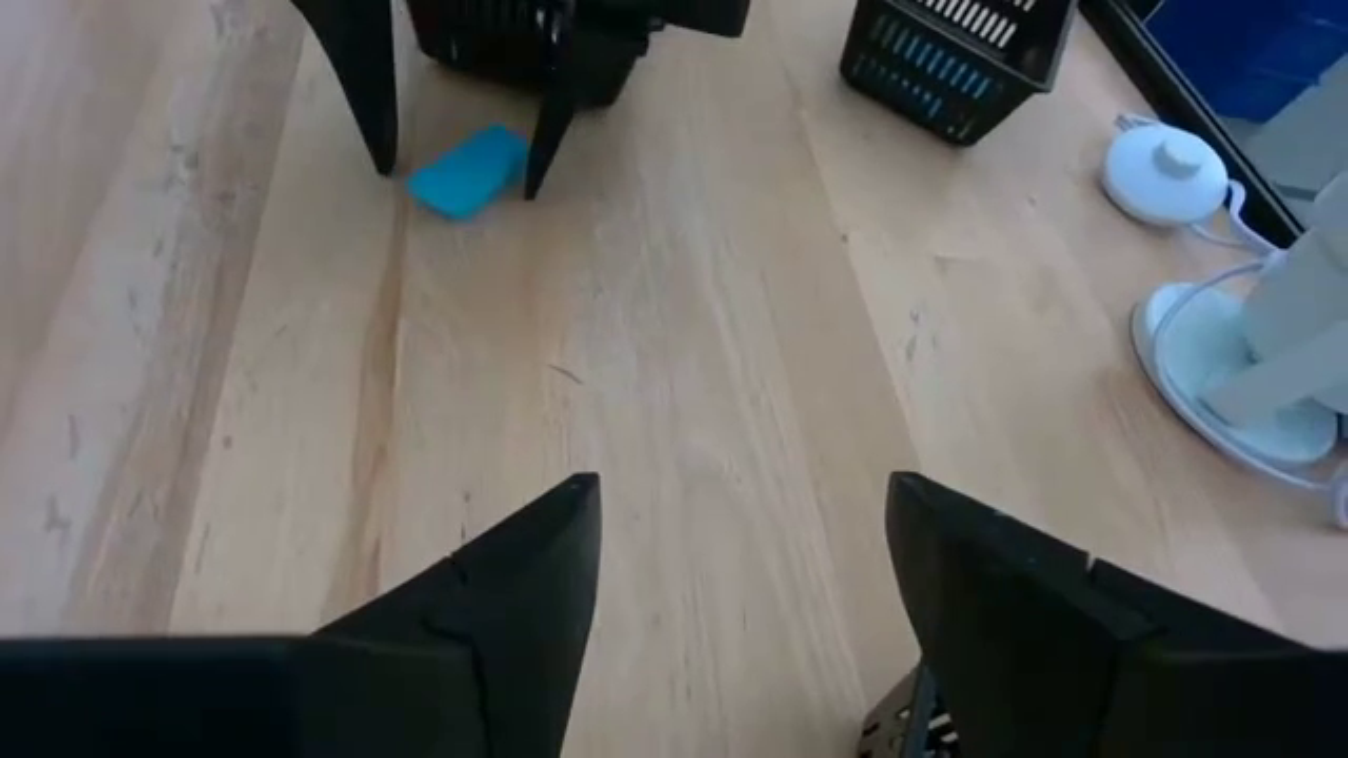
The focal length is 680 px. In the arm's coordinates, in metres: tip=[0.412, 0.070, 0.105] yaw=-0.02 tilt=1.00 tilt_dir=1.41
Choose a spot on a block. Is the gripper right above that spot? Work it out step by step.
Block: pixel (468, 169)
Spot straight below the gripper: (631, 658)
Error right in the picture ≈ -0.077 m
Error up in the picture ≈ 0.177 m
Picture right, in the arm's axes = (cos(yaw), sin(yaw)) = (cos(-0.02), sin(-0.02)) = (1.000, -0.020)
Picture up, in the arm's axes = (-sin(yaw), cos(yaw)) = (0.020, 1.000)
Move = error right × picture right + error up × picture up = -0.077 × (1.000, -0.020) + 0.177 × (0.020, 1.000) = (-0.073, 0.179) m
Goal = tip + move = (0.412, 0.070) + (-0.073, 0.179) = (0.339, 0.249) m
Length of the move = √((-0.073)² + 0.179²) = 0.193 m
Lined up (within 0.02 m)? 0.193 ≥ 0.02, so no
